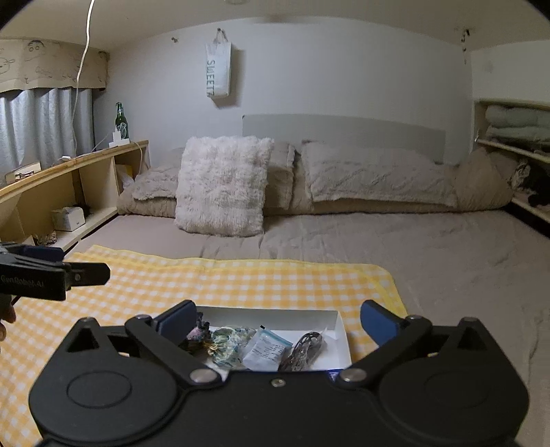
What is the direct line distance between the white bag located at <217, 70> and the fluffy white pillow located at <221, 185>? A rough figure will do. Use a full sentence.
The vector from the white bag located at <217, 70> to the fluffy white pillow located at <221, 185> has a length of 26 in.

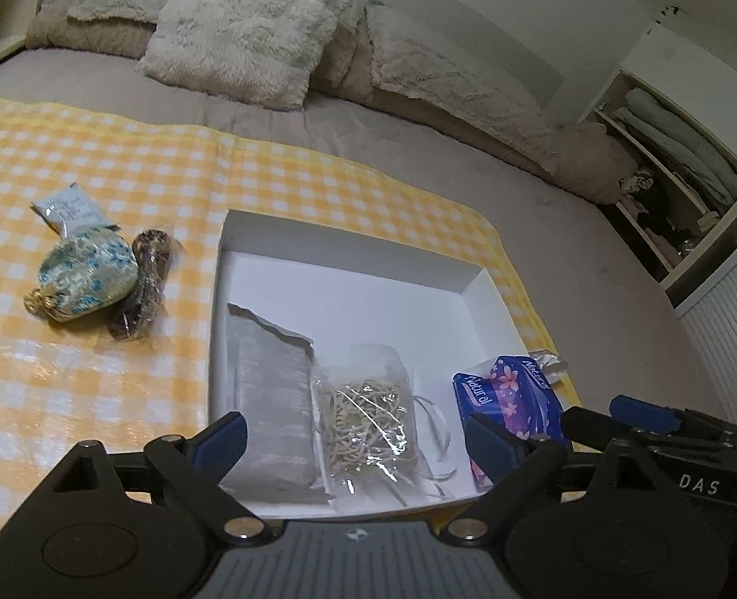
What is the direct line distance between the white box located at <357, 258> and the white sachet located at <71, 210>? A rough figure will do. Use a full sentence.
The vector from the white box located at <357, 258> to the white sachet located at <71, 210> has a length of 13 in.

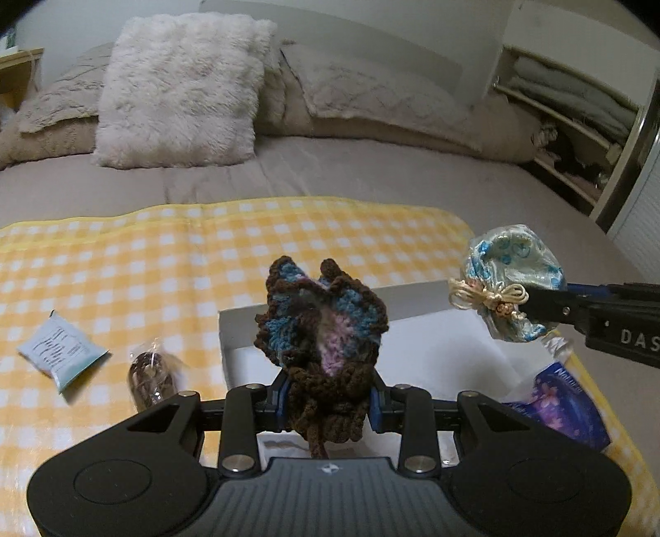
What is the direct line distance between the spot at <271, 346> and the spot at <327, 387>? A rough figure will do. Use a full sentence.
The vector from the spot at <271, 346> to the spot at <327, 387> has a length of 1 in.

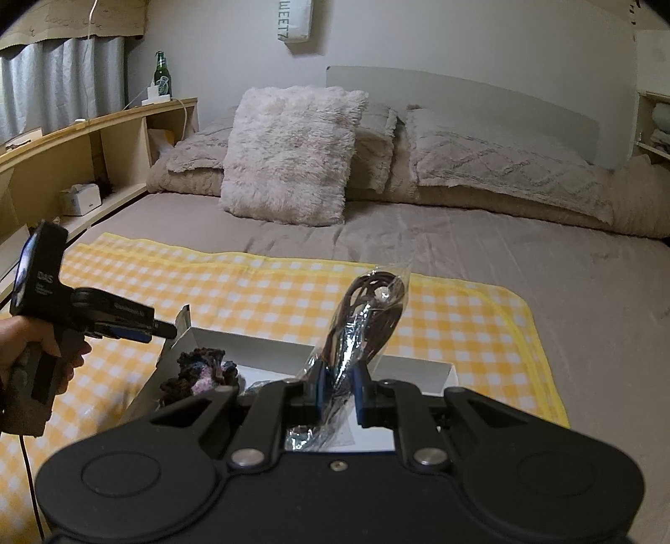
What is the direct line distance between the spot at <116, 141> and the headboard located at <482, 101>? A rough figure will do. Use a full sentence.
The vector from the spot at <116, 141> to the headboard located at <482, 101> has a length of 54 in.

